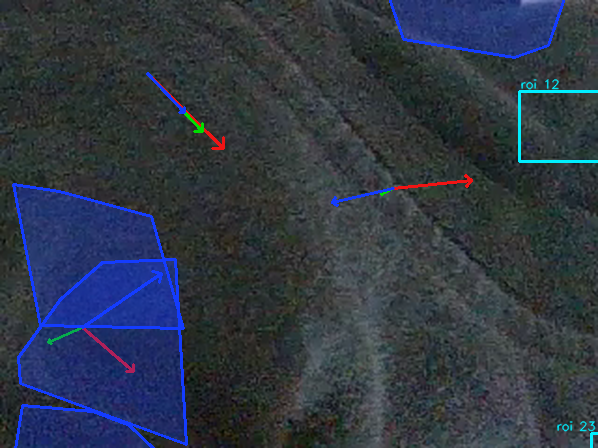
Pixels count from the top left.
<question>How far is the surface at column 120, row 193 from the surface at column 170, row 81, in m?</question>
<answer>roughly 0.018 metres</answer>
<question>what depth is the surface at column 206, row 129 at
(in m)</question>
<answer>Depth: 0.088 metres.</answer>
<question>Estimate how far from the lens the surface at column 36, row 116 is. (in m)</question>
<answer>0.083 metres or so.</answer>
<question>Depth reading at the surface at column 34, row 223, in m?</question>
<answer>Around 0.078 metres.</answer>
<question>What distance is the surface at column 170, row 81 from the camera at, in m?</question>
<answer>0.090 metres or so.</answer>
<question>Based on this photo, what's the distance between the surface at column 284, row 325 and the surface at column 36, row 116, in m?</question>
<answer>It's about 0.038 metres.</answer>
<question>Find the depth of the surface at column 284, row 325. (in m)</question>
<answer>Close to 0.083 metres.</answer>
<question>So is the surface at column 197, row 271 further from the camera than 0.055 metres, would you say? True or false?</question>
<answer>True.</answer>
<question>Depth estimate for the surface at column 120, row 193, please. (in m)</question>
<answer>Maybe 0.080 metres.</answer>
